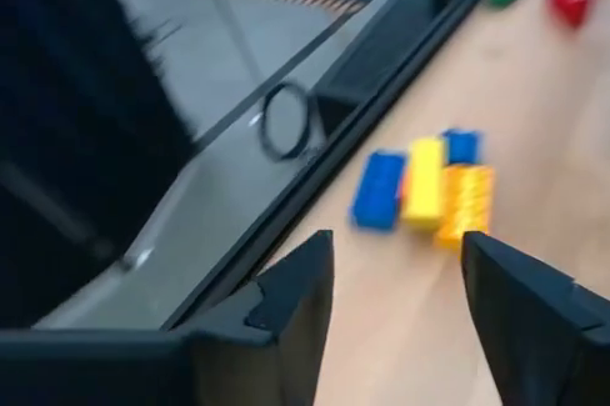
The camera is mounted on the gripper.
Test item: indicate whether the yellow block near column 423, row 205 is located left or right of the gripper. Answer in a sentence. For alignment with the yellow block near column 423, row 205, the direction of travel is right.
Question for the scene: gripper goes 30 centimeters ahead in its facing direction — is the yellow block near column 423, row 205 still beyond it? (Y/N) N
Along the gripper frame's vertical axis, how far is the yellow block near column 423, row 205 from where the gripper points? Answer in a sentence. In the gripper's frame, the vertical correction needed to align with the yellow block near column 423, row 205 is 4.9 centimeters down.
